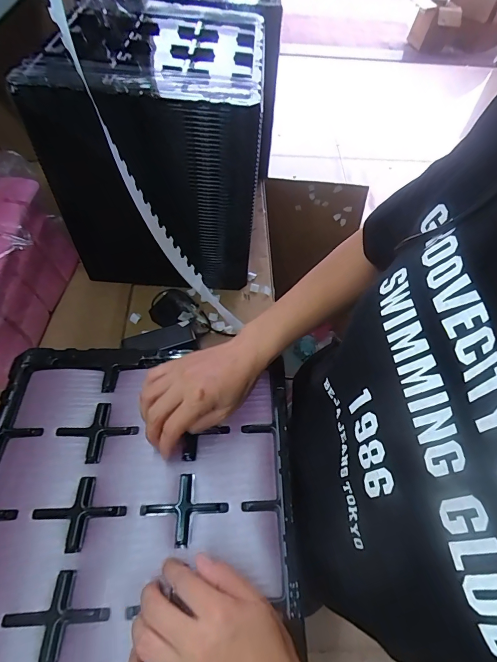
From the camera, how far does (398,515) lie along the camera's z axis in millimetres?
231

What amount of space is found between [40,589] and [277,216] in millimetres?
1024

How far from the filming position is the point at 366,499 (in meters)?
0.265

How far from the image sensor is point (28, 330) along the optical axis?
2.179 feet

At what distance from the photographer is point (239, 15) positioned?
2.083 feet

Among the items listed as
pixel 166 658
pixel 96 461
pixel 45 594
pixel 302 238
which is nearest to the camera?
pixel 166 658

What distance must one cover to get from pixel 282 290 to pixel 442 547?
1.073 meters

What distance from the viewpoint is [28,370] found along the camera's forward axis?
1.550ft

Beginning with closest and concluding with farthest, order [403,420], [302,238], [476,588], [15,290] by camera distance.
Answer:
[476,588] → [403,420] → [15,290] → [302,238]

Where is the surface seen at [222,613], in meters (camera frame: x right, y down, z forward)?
(-0.020, 0.222, 0.313)

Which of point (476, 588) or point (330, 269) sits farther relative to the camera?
point (330, 269)

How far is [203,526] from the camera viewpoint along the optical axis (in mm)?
402

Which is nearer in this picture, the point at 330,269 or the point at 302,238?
the point at 330,269

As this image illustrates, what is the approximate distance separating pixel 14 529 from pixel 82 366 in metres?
0.178

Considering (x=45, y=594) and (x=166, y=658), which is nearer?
(x=166, y=658)

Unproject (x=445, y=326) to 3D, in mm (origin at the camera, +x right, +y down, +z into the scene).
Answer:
(122, -4, 225)

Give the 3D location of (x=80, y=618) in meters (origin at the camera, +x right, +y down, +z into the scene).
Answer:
(-0.148, 0.253, 0.358)

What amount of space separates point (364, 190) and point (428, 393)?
105.3 cm

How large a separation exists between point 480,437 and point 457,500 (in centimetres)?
3.6

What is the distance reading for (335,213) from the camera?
3.841ft

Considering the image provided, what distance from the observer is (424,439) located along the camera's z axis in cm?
22.2

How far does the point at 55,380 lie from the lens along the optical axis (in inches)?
18.68

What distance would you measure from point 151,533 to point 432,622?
0.265 metres
